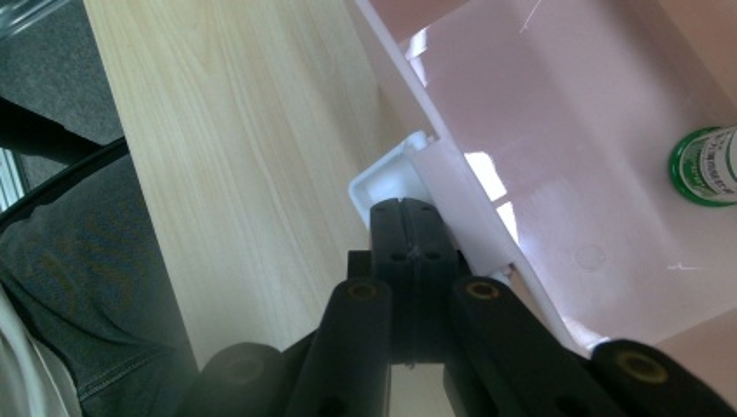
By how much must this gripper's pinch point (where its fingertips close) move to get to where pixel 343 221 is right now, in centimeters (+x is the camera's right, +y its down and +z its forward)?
(-2.3, 0.1, 10.9)

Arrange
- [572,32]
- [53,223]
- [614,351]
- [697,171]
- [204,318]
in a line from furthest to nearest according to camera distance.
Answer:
[53,223] → [204,318] → [572,32] → [697,171] → [614,351]

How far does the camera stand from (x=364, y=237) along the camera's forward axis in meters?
0.22

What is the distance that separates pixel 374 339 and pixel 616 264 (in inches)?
7.16

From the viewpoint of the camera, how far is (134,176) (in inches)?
13.23

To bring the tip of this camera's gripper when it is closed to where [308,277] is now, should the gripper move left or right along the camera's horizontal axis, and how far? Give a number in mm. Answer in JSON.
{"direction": "left", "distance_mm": 44}

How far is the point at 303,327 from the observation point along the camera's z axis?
0.22 m

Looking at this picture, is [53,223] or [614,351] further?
[53,223]

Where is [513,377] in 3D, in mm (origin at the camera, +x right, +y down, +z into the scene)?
(20, 23, 52)

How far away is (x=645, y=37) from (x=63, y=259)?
44.2 cm

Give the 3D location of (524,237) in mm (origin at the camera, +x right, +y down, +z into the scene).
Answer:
(83, 15, 200)

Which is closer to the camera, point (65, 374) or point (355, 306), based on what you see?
point (355, 306)

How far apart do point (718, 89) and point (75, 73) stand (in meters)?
1.30

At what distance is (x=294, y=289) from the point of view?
0.22 metres

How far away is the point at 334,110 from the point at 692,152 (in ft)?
0.61

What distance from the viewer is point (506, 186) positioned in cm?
20.2

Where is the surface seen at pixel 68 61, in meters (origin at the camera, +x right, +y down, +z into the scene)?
(-0.809, -0.396, 1.014)

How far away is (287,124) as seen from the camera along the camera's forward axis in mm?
231

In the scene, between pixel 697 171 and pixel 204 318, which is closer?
pixel 697 171

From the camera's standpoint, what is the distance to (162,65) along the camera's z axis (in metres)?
0.25

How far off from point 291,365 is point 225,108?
0.698 feet

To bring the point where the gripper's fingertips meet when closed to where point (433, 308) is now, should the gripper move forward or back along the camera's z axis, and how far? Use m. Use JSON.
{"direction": "back", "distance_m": 0.028}

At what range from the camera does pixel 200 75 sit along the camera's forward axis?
0.24m

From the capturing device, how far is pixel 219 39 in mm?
243

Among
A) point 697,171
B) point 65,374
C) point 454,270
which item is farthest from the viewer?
point 65,374

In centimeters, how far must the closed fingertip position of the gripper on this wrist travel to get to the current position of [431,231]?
1.9
